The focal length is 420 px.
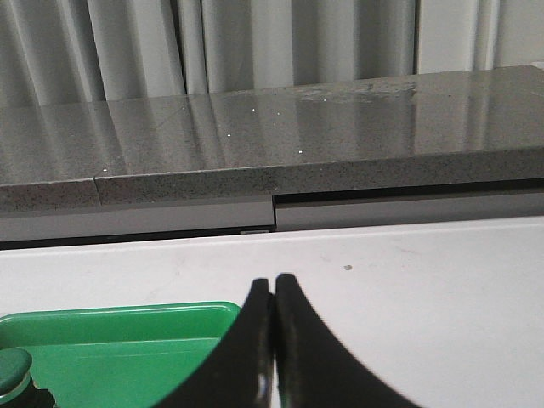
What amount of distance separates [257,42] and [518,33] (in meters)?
0.635

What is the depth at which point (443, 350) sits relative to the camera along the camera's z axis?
1.172ft

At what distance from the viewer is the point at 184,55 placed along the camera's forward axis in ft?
3.541

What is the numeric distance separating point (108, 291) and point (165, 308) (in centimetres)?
11.7

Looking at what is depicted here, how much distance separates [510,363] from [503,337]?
0.030 metres

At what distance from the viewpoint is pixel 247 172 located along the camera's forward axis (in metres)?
0.528

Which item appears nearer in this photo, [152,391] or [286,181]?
[152,391]

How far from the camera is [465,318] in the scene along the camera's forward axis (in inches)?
15.34

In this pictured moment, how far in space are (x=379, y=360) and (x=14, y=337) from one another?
0.341m

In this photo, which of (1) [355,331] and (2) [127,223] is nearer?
(1) [355,331]

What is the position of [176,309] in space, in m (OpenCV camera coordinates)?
(-0.088, 0.109, 0.396)

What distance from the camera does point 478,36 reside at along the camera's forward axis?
1016 mm

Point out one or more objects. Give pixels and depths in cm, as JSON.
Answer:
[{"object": "green cap", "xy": [13, 372], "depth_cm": 27.1}, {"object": "green tray", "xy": [128, 341], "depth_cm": 39.9}]

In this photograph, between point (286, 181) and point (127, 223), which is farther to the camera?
point (127, 223)

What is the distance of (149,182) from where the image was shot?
1.772 ft

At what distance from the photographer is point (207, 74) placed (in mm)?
1094

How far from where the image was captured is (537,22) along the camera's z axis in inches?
39.41

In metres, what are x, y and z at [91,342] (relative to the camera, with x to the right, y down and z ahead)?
(-0.169, 0.141, 0.402)
